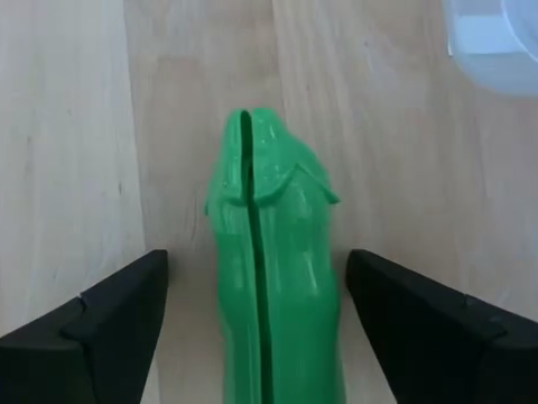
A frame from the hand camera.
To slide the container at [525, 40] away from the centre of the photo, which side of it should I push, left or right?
Left.

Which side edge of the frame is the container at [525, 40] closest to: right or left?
Right.

